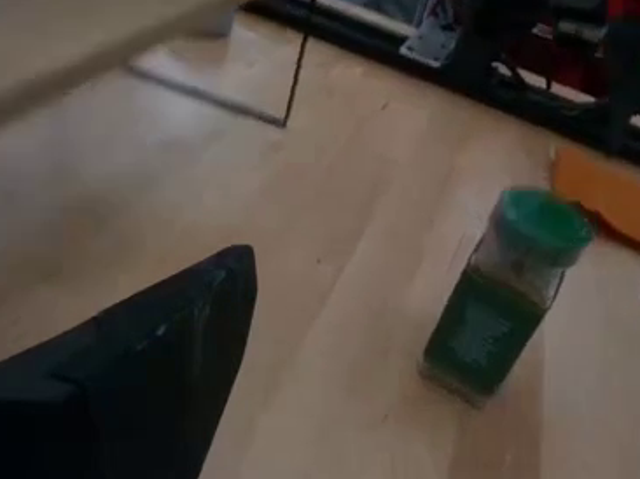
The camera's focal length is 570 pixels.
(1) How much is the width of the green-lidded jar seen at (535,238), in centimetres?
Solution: About 4 centimetres.
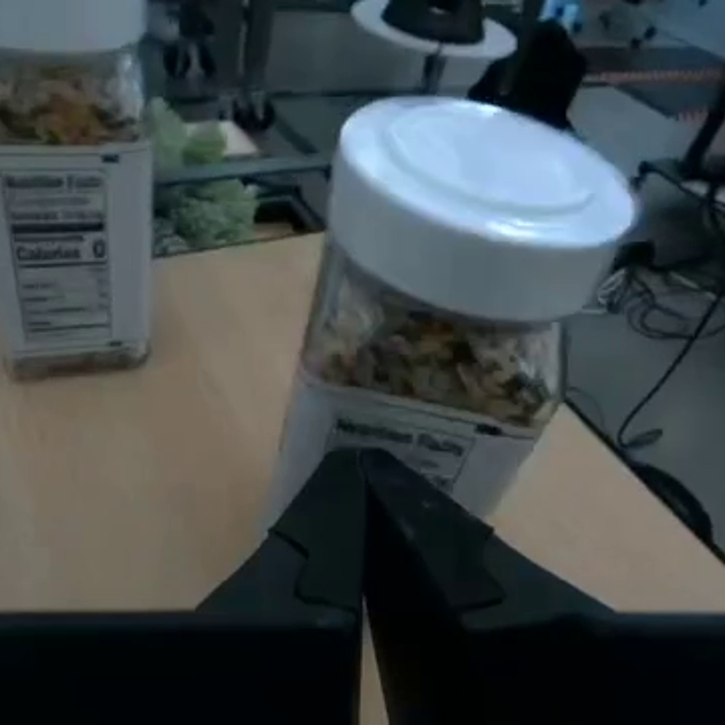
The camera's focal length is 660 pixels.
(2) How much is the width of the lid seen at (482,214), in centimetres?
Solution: About 4 centimetres.
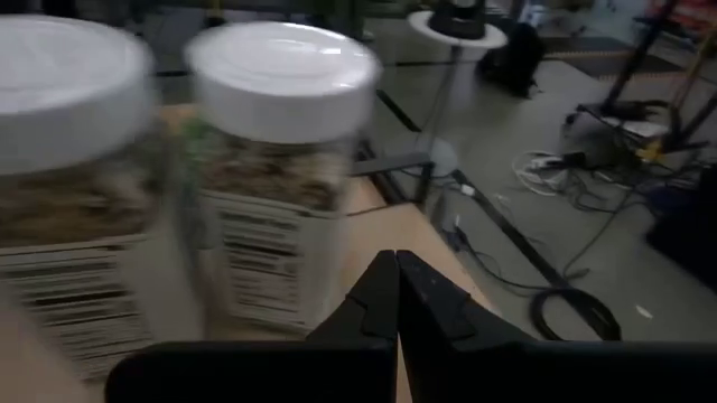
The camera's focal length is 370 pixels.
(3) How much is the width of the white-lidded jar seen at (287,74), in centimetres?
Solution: About 4 centimetres.
